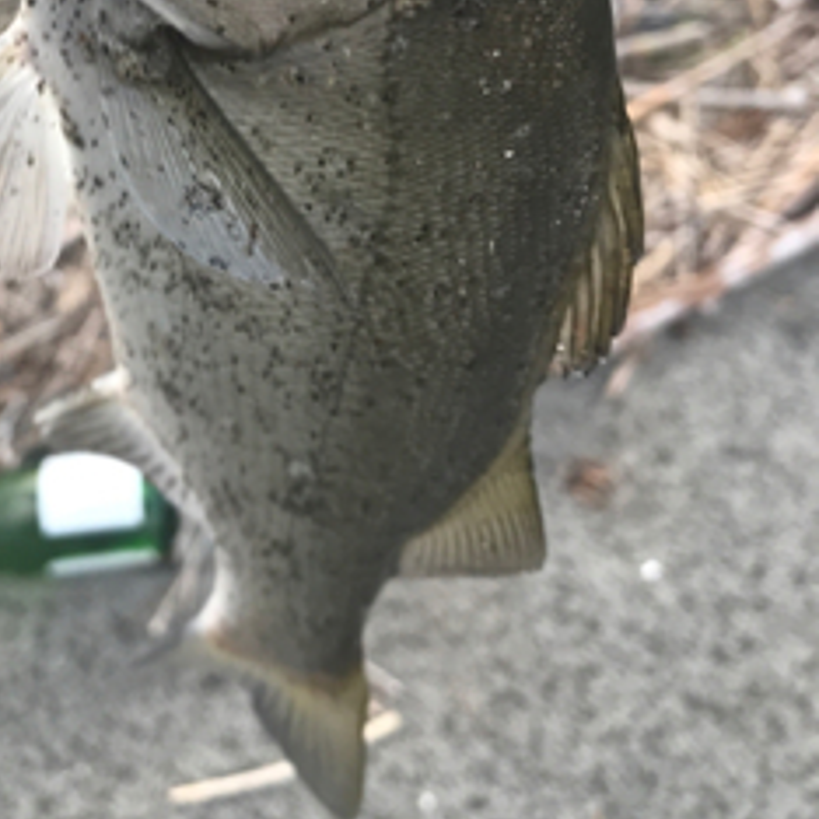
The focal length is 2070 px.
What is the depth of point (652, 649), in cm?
82.8
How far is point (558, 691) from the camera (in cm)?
81.7
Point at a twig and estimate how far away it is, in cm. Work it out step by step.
Pixel: (267, 771)
Opposite edges: (169, 803), (400, 722)
Size in the image = √((400 − 169)² + (803 − 722)²) = 245 px
Physical size ≈ 9.4 cm
Distance from the camera = focal length × physical size / size in the image = 2070 × 9.4 / 245 = 79.4 cm
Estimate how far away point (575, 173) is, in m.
0.507
